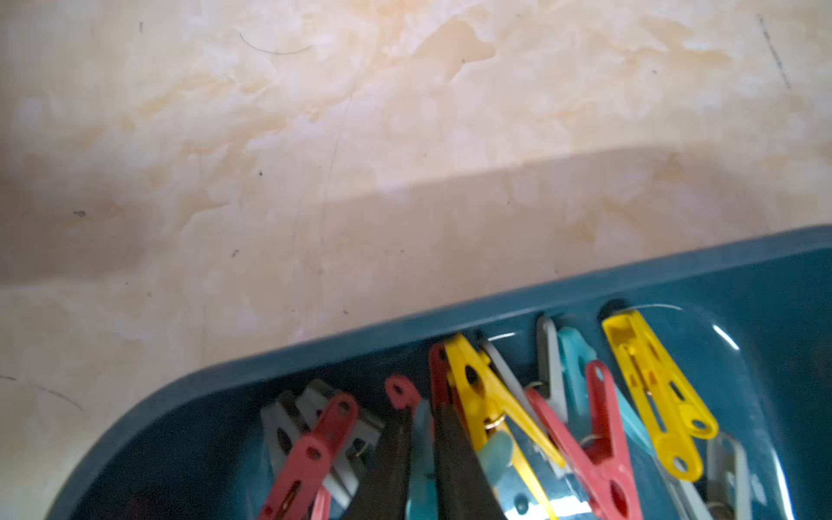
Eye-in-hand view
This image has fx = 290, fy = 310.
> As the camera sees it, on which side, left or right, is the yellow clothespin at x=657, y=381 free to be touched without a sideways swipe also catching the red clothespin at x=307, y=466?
Right.
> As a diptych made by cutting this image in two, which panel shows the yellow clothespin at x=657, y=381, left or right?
Right.
